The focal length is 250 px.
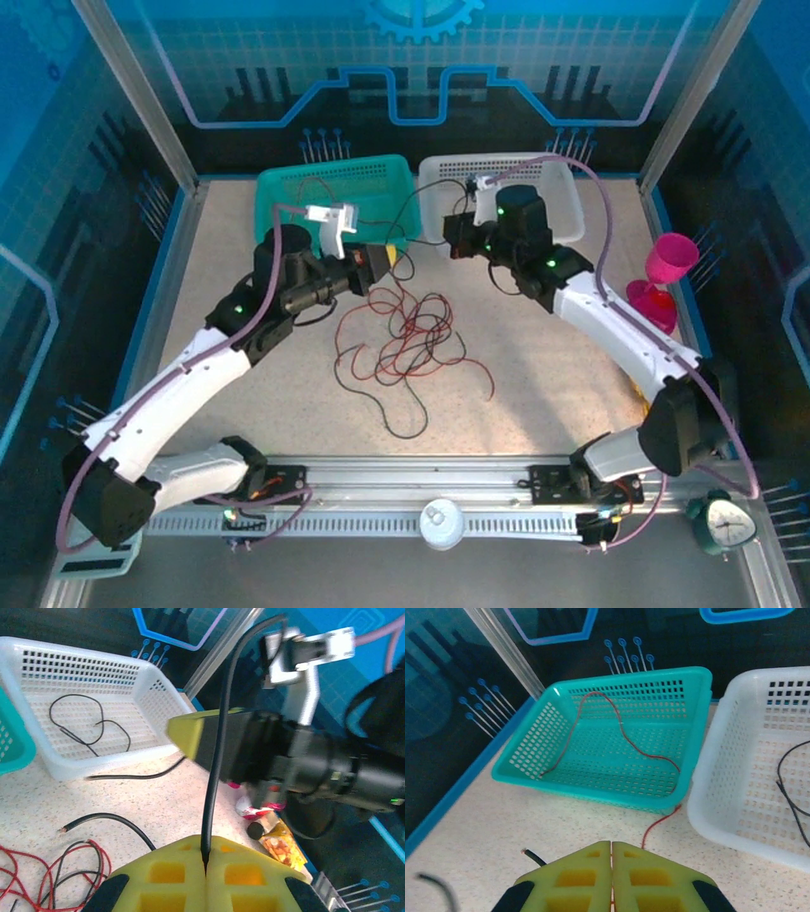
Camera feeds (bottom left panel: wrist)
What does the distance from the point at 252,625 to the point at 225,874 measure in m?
0.807

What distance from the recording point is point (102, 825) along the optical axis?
0.412 m

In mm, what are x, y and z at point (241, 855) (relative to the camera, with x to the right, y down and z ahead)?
(12, 29, 74)

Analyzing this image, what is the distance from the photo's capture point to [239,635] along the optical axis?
0.754 metres

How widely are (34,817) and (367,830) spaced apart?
28.57 inches

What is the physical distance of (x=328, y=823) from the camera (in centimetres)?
68.1

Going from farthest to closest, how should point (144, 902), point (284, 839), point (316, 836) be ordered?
1. point (316, 836)
2. point (284, 839)
3. point (144, 902)

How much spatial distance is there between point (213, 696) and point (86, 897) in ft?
2.315

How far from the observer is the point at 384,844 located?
0.604 m

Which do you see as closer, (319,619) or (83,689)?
(83,689)

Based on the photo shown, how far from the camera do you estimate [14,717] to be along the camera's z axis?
0.318 meters

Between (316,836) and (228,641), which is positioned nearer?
(316,836)

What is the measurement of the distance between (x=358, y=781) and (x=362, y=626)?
0.571 m

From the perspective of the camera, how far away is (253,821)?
0.655 meters

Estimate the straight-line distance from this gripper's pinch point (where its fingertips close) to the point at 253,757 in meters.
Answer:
0.112

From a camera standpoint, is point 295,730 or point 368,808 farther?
point 368,808

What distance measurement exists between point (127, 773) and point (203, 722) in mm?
362

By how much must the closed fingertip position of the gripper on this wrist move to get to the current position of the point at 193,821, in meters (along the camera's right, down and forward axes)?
(-0.020, 0.101, 0.444)

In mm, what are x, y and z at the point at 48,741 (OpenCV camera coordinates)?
(-207, -24, 327)

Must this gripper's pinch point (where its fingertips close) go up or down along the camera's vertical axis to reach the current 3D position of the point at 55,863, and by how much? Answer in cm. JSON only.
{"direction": "down", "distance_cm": 10.5}

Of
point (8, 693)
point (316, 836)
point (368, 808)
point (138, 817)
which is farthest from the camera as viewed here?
point (316, 836)

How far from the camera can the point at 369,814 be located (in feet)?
0.677

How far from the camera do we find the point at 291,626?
67.3 centimetres

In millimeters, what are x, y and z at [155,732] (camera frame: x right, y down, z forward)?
(-119, -69, 625)

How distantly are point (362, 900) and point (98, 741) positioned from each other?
0.778 metres

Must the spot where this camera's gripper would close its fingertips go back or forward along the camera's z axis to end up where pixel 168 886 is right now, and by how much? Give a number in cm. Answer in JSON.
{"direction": "back", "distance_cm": 3.4}

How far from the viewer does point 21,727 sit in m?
0.315
